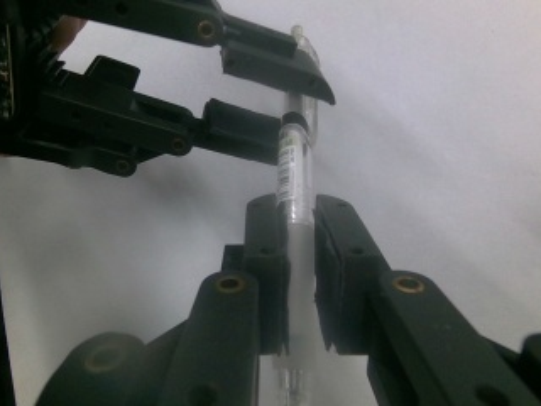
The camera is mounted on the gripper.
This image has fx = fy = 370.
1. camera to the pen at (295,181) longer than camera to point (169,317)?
No.
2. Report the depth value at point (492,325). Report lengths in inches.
About 5.4 inches.
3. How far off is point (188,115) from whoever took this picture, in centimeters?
Somewhere near 13.2 centimeters.
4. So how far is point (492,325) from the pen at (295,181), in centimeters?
It comes to 10.1 centimeters.
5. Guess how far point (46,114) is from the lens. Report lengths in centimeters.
Somewhere near 11.6 centimeters.
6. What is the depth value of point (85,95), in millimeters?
120 millimeters.
